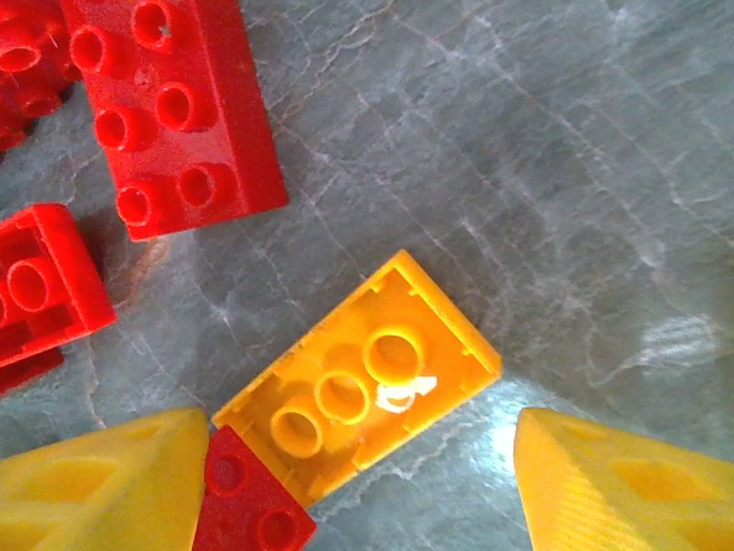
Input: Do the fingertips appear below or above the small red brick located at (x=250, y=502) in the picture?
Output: Above
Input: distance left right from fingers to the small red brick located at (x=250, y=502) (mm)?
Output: Left 24 millimeters
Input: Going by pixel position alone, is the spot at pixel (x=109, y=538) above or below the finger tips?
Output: Below
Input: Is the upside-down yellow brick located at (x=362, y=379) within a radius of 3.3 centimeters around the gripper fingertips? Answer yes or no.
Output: Yes
